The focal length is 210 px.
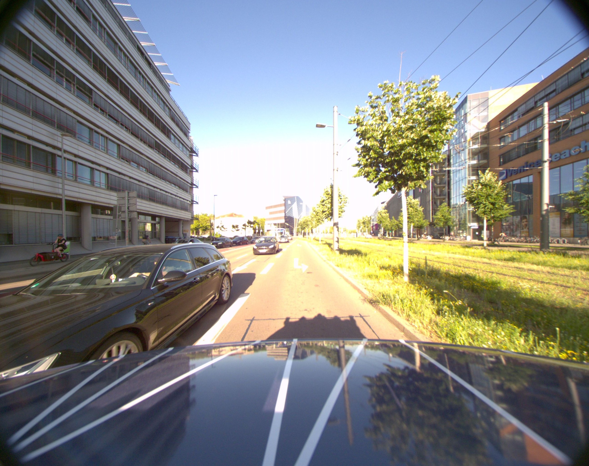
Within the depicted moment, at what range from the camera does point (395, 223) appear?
221 ft

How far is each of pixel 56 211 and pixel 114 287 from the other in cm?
1908

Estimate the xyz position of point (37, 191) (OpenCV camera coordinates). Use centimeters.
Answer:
(-1626, -274, 1303)

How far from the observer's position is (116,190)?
19762mm

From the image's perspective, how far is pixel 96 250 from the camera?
18.0m

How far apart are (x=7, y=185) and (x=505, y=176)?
59.0 meters

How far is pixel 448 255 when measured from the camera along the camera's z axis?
49.8 ft

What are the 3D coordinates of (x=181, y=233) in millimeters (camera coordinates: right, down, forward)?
(-19349, -246, 34977)

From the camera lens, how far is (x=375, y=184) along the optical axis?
5.96 meters

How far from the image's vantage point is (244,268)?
10582 millimetres

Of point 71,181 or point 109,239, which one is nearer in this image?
point 71,181

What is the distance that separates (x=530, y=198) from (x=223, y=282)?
47.7 meters

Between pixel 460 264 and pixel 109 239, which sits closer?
pixel 460 264

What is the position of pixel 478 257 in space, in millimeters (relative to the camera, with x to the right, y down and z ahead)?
(12353, 1487, 13976)

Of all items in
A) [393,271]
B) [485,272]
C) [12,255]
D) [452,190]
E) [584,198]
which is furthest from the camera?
[452,190]

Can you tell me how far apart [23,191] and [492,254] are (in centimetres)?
3005

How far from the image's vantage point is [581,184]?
19.0 metres

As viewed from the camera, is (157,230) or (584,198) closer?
(584,198)

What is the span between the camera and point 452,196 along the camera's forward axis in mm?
48940

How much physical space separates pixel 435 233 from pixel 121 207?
64756mm

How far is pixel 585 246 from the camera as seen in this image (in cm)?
2303

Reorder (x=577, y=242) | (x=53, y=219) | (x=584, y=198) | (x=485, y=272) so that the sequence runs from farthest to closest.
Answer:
(x=577, y=242) → (x=584, y=198) → (x=53, y=219) → (x=485, y=272)

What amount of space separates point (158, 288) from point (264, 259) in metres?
11.6
